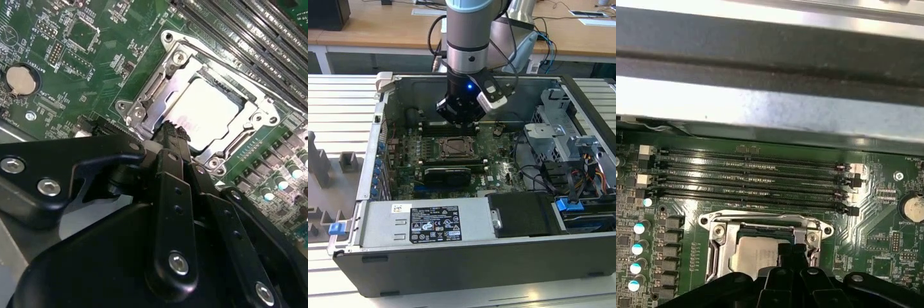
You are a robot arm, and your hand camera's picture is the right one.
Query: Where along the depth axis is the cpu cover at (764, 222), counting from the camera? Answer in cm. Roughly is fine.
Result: 19 cm
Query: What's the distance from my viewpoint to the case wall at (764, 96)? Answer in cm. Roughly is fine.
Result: 5 cm
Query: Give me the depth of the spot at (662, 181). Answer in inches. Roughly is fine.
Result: 7 in
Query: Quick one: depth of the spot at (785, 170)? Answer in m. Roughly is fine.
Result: 0.19 m
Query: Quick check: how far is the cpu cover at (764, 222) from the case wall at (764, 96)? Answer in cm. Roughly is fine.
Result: 16 cm
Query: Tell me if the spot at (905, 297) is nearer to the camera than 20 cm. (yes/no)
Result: yes
